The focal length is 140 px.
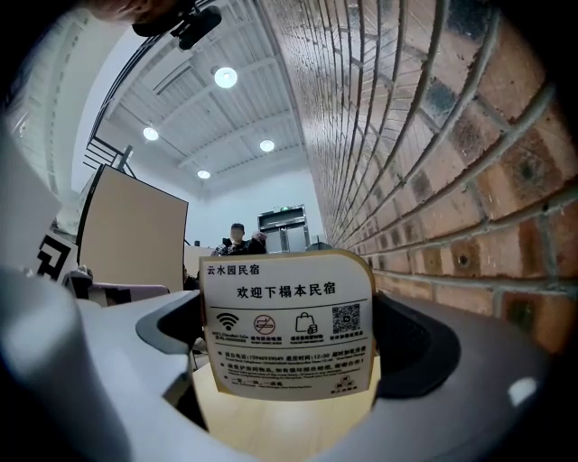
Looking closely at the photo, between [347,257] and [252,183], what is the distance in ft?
20.457

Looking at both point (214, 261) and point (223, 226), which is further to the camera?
point (223, 226)

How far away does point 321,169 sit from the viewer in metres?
1.533

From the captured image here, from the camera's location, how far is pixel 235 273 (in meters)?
0.076

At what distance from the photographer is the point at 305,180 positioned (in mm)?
5167

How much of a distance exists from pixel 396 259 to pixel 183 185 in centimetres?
701.4

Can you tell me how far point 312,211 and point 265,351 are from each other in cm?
491.2

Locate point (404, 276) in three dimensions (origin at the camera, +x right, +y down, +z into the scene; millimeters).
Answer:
(263, 108, 243)

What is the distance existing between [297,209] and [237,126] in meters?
3.851

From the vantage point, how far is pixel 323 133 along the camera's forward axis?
2.664 ft

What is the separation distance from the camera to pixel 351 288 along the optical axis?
7.1 cm

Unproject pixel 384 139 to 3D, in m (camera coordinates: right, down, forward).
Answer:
(0.204, -0.189, 0.221)

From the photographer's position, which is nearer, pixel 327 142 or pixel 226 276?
pixel 226 276

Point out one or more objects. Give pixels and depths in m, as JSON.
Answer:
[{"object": "upright card stand", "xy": [287, 324], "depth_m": 0.071}]

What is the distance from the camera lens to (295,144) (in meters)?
5.481

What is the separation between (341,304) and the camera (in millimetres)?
71

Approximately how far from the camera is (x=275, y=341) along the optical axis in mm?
69

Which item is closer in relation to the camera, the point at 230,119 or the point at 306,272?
the point at 306,272
